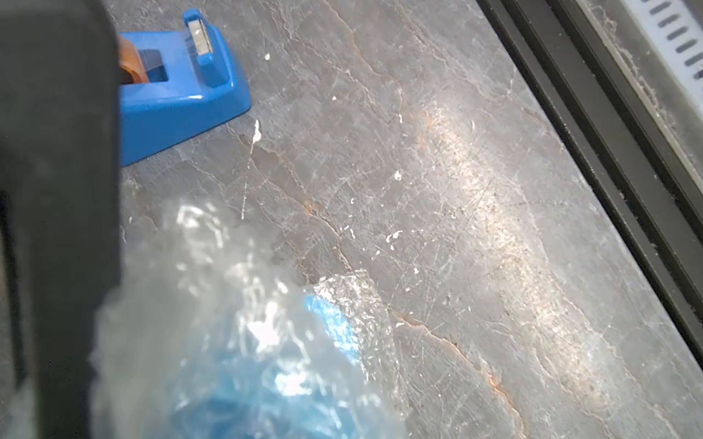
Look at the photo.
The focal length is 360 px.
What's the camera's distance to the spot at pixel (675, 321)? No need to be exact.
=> 22 cm
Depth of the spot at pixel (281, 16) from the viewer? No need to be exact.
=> 28 cm
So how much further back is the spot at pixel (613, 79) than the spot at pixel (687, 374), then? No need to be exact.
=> 4 cm
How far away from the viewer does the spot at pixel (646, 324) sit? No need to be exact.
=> 22 cm
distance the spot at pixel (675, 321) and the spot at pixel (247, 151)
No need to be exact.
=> 31 cm
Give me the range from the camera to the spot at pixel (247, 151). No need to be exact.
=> 26 cm
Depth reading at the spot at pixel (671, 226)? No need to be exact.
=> 23 cm
